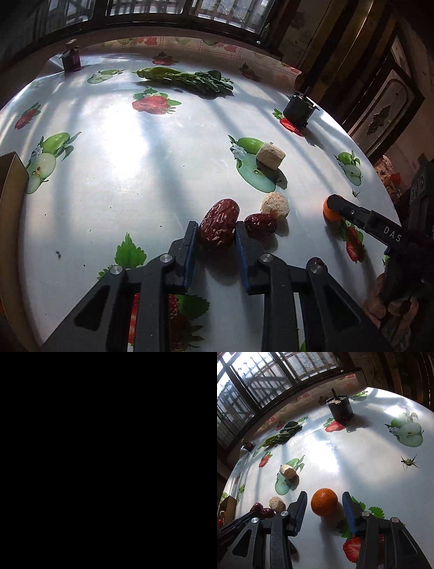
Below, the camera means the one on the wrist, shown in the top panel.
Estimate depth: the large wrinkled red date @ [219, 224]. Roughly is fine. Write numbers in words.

eleven centimetres

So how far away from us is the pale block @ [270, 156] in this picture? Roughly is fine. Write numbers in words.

eighteen centimetres

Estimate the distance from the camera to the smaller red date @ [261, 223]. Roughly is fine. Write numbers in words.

thirteen centimetres

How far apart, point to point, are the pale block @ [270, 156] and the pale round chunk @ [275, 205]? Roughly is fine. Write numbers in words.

six centimetres

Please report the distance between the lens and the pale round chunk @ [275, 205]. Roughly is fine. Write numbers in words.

fifteen centimetres

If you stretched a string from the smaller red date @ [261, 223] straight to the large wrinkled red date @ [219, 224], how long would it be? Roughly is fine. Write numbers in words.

four centimetres

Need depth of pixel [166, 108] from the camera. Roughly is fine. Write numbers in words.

twenty-one centimetres

